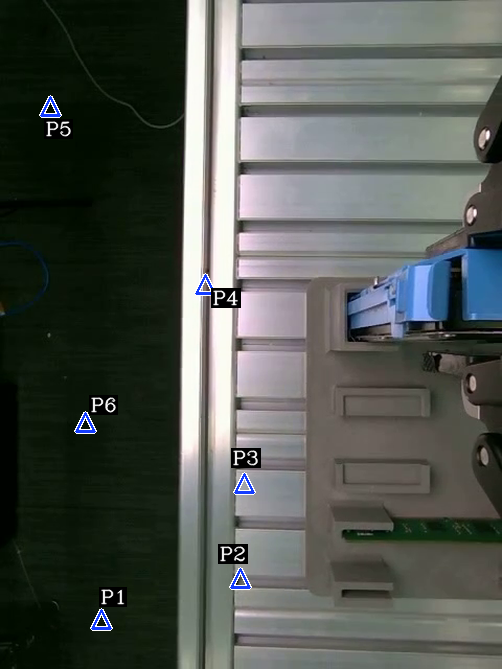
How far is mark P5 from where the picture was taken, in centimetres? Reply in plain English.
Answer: Estimated at 111.7 centimetres.
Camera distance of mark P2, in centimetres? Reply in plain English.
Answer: I'd estimate 27.3 centimetres.
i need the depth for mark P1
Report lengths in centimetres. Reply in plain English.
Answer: 109.6 centimetres, roughly.
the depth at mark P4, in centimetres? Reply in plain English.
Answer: Approximately 27.7 centimetres.
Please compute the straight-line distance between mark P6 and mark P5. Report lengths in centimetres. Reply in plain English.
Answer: 86.7 centimetres
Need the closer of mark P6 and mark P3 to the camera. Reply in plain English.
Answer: Mark P3 is in front.
